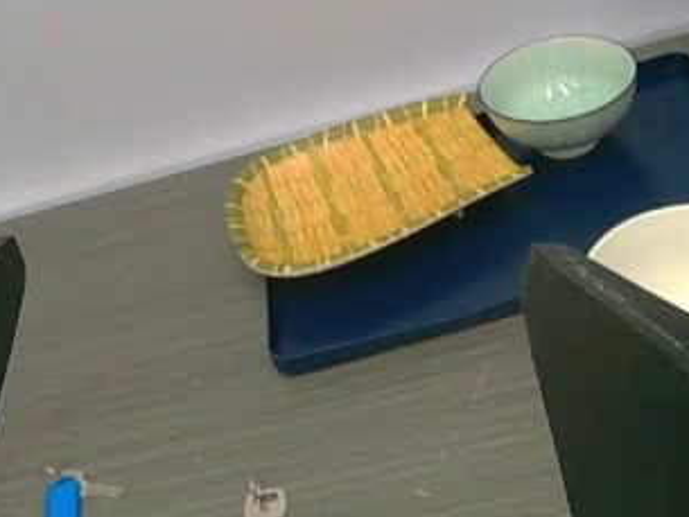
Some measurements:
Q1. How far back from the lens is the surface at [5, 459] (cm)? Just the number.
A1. 59.6

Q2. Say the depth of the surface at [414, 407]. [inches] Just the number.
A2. 21.1

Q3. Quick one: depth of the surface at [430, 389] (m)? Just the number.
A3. 0.542

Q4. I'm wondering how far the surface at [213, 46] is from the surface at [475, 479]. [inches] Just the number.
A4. 17.7

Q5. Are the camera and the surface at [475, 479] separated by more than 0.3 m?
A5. yes

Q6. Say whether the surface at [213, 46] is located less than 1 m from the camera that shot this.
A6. yes

